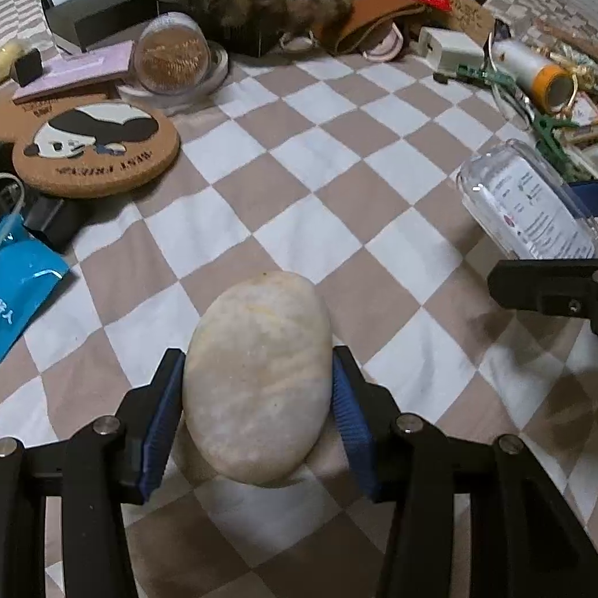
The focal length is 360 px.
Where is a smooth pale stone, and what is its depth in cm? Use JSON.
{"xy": [257, 379], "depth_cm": 9.5}
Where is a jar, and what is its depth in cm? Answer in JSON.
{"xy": [173, 55], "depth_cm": 18.6}
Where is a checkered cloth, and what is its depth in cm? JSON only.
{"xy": [315, 170], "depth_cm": 18.1}
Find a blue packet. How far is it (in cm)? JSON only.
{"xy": [14, 298], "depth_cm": 13.7}
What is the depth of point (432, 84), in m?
0.232
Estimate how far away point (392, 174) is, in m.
0.179
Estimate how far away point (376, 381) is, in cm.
12.5
